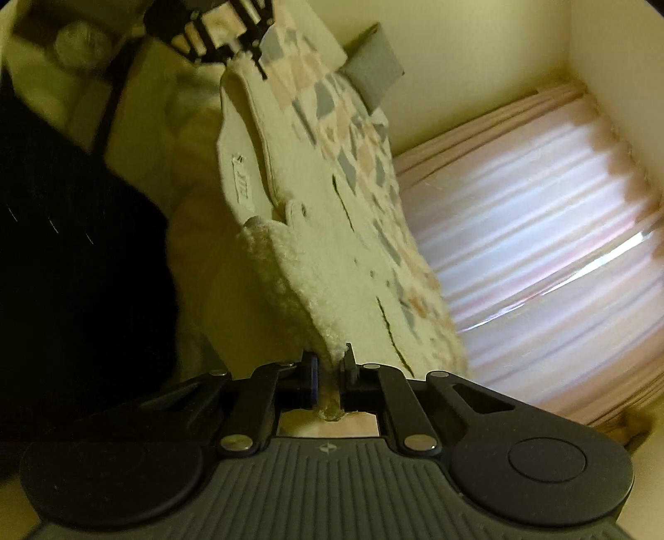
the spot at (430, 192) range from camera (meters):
2.2
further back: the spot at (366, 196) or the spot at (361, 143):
spot at (361, 143)
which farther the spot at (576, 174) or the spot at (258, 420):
spot at (576, 174)
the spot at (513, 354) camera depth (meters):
1.8
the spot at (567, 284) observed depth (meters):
1.7
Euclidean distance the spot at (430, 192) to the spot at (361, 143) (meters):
1.2
